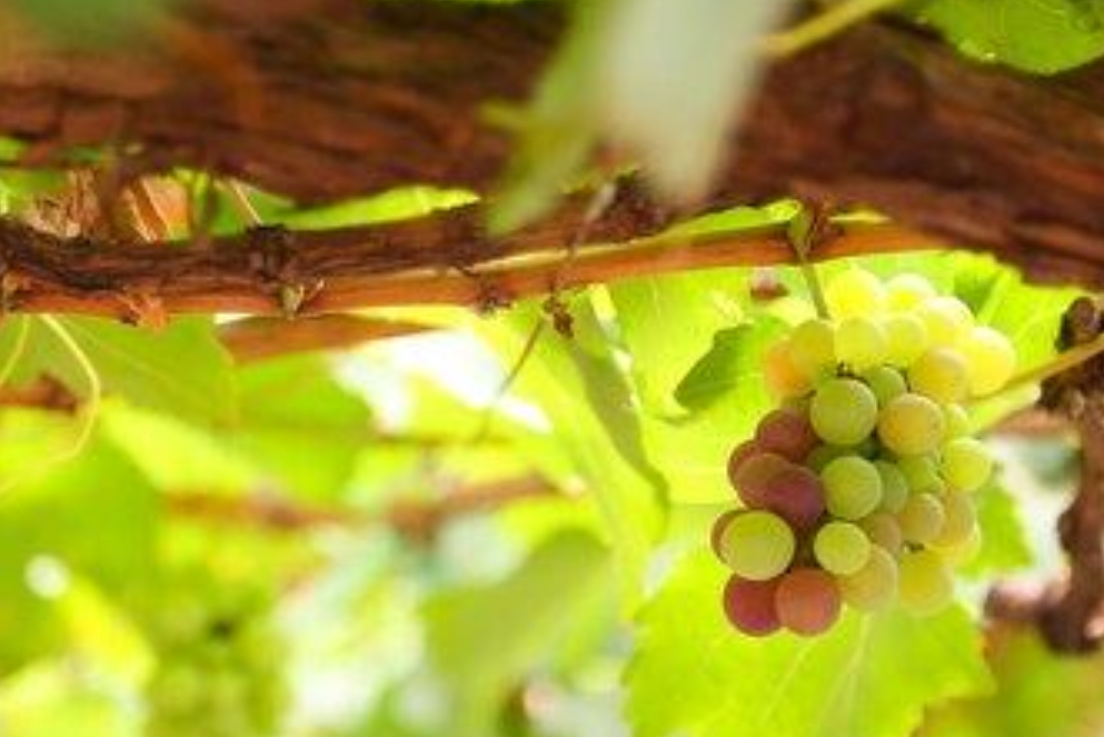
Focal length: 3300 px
Input: Please estimate the real-world length of the grape bunch located at (x=862, y=461), taking its longest visible dimension. Answer in a sentence.
Output: It's about 104 mm long.
Input: Let's figure out how wide the grape bunch located at (x=862, y=461) is. Tell me briefly.
Output: Around 64 mm across.
Input: Could you figure out which of the grape bunch located at (x=862, y=461) and the shaded leaf located at (x=792, y=701) is farther away? Tell me briefly.
Output: The shaded leaf.
Input: Can you estimate how far the grape bunch located at (x=862, y=461) is from the shaded leaf located at (x=792, y=701)? Tell me briefly.
Output: About 191 mm.
